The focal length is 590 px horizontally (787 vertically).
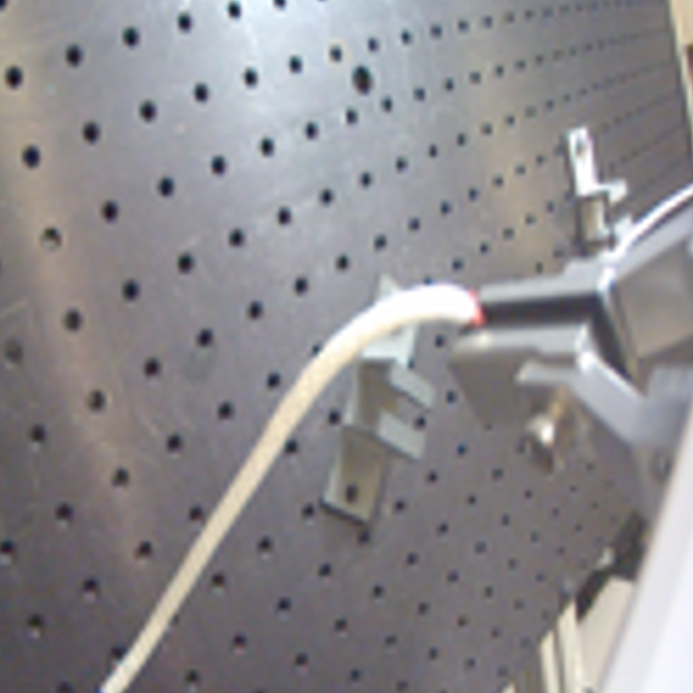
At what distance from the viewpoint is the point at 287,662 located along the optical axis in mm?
258

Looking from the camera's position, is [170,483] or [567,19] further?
[567,19]

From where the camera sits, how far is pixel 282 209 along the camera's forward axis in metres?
0.259

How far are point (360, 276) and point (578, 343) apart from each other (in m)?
0.184

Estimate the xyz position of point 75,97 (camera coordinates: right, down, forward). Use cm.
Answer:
(-10.3, -7.1, 20.1)

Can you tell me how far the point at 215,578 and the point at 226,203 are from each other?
0.123 metres

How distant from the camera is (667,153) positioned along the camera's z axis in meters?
0.503

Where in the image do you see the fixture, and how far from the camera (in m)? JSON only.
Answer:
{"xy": [382, 438], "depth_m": 0.256}

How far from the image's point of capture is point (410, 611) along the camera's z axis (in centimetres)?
30.2

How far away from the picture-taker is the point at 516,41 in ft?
1.167

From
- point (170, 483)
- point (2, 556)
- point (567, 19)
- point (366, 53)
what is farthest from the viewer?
point (567, 19)

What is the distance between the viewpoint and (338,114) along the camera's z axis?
273mm

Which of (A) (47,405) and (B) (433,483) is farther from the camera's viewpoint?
(B) (433,483)

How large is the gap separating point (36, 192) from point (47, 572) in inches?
4.19

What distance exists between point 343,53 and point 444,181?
0.079 metres

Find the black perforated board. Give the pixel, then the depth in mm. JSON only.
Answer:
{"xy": [187, 159], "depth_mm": 229}

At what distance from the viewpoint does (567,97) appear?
394 mm

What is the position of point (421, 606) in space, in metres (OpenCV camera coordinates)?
(0.042, 0.109, 0.314)

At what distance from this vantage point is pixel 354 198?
0.914 feet
